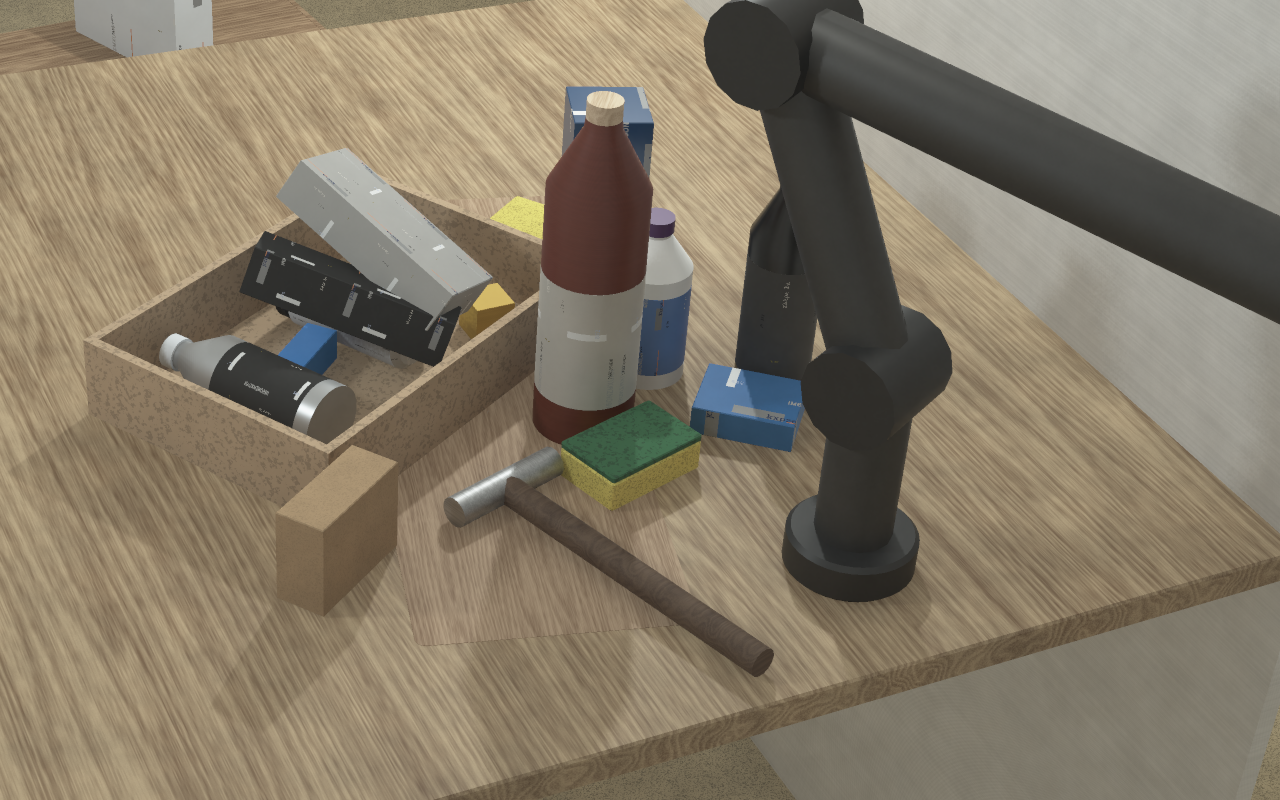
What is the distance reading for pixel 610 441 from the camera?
191.8cm

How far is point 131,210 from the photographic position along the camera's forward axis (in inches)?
88.16

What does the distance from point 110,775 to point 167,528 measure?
281mm

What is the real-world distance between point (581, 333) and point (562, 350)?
2.6 centimetres

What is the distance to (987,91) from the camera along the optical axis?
157.5cm

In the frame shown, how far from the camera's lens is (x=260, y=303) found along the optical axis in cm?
210.0

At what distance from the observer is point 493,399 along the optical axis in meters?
2.01

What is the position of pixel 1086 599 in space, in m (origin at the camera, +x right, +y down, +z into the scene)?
(0.359, 0.160, 1.847)

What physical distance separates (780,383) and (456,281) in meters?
0.30

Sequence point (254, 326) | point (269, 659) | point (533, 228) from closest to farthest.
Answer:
point (269, 659) → point (254, 326) → point (533, 228)

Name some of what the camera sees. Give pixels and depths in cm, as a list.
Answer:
- bottle [264,383]: 190.2 cm

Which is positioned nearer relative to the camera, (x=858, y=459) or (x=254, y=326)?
(x=858, y=459)

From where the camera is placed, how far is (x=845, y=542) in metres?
1.81

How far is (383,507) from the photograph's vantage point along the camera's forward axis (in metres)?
1.79

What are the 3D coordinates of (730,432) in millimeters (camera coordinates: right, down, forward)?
(78, 28, 1988)

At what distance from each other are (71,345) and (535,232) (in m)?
0.45

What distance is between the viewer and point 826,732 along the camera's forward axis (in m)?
2.78

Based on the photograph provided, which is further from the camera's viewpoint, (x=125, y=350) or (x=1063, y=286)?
(x=1063, y=286)
